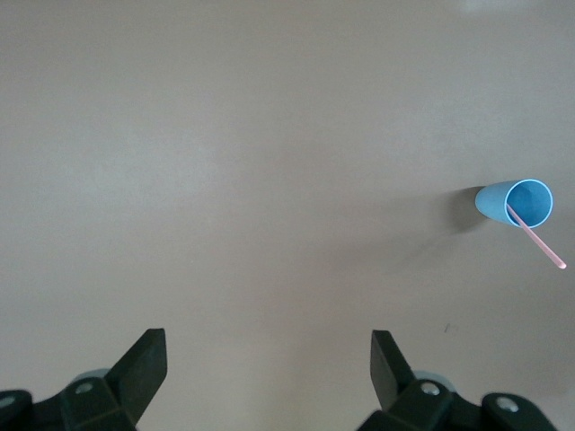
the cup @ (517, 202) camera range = 60.1 cm
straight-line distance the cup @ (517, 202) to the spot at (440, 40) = 31.4 cm
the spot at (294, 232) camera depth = 63.2 cm
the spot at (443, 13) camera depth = 60.5 cm
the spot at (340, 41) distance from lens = 60.2 cm
